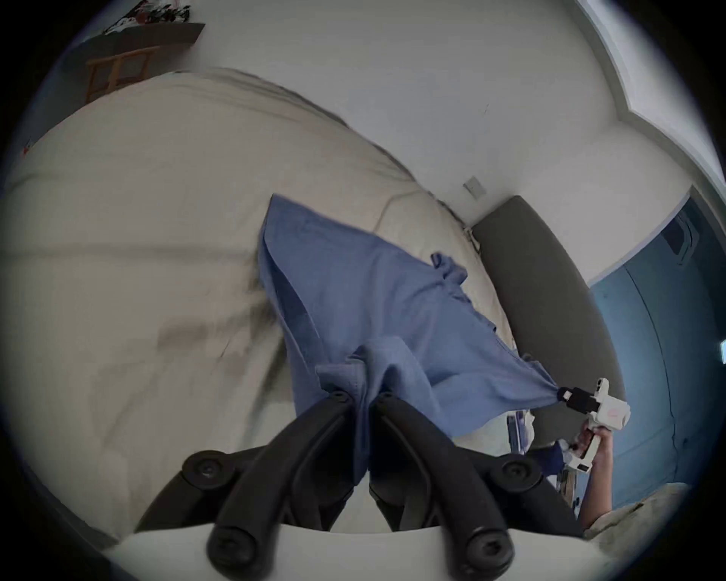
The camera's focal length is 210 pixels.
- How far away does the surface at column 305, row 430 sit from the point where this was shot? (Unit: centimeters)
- 6.6 centimeters.
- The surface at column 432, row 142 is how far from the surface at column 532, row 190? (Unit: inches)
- 32.9 inches.
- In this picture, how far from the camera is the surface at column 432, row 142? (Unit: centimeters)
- 100.8 centimeters.
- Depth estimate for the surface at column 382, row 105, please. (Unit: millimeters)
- 851 millimeters.
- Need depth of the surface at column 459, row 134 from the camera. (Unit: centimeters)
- 94.4 centimeters.
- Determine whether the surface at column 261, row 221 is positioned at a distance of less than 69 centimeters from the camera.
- Yep.
